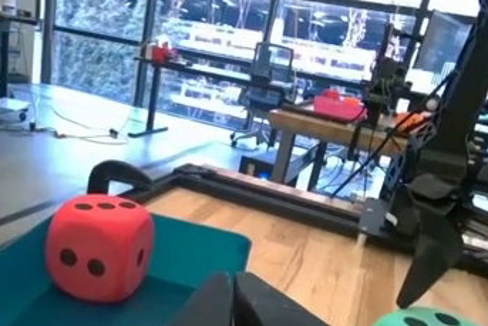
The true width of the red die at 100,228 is 0.098 m.
